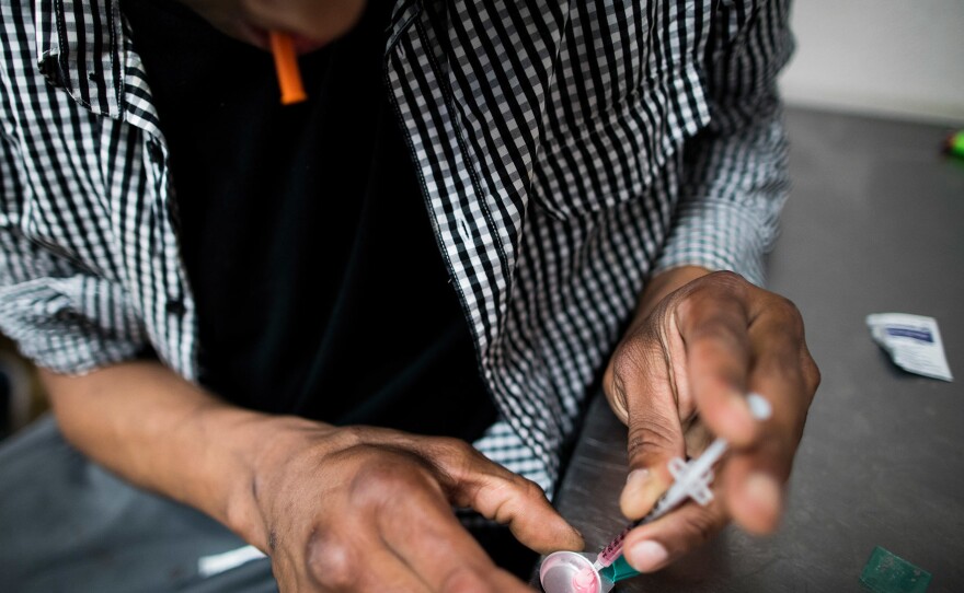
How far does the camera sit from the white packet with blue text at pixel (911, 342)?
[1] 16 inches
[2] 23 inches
[1] 16 inches
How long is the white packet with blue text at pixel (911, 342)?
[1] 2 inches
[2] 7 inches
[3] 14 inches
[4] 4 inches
[1] 2 inches
